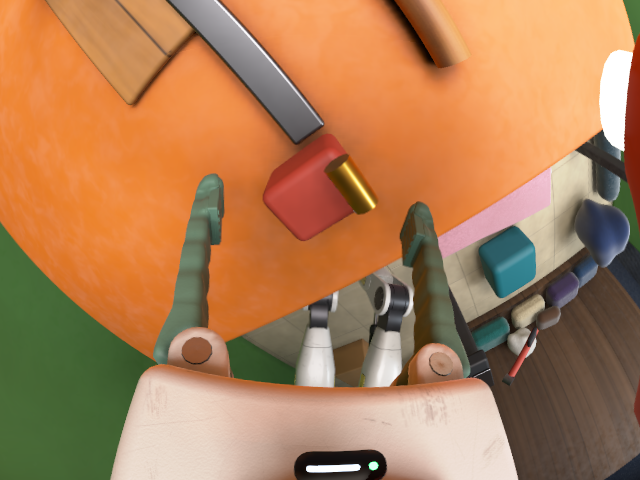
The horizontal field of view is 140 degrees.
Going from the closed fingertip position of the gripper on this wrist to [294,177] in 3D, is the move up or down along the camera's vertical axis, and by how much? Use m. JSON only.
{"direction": "up", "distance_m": 0.021}

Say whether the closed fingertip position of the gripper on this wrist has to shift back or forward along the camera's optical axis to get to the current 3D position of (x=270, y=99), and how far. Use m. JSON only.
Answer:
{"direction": "forward", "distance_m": 0.023}

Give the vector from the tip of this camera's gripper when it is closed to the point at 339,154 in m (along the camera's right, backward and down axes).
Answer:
(0.016, 0.001, -0.036)

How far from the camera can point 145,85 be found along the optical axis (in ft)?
0.605

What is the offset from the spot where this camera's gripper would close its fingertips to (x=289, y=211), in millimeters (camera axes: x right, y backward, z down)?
(-21, -20, 1)

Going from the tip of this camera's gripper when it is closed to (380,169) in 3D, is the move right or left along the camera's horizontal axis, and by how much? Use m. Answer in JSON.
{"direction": "right", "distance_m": 0.064}

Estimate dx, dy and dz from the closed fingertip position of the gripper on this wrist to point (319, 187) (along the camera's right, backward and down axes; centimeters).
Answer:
(0.2, -0.9, -1.5)

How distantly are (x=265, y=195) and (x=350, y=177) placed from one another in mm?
85

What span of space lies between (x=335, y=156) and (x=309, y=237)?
0.229ft

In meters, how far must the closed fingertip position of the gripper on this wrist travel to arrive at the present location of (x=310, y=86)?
0.119

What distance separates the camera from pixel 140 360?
38.04 inches

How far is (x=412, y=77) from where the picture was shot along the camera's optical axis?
7.85 inches

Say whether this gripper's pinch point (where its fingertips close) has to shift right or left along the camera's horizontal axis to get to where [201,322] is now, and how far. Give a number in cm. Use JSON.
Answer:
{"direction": "left", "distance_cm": 3.8}

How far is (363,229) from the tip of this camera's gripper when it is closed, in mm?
134

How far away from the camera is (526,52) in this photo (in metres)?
0.165

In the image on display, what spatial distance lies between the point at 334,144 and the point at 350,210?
5.1cm

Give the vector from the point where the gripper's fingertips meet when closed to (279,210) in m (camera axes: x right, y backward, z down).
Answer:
(-0.028, -0.019, 0.001)

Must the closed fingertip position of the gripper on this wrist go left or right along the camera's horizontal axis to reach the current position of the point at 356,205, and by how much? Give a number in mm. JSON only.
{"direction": "right", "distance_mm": 22}

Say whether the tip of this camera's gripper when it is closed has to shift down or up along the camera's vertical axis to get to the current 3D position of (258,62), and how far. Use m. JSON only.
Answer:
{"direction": "up", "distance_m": 0.124}

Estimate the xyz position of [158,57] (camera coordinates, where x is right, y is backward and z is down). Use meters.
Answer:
(-0.149, -0.167, -0.168)
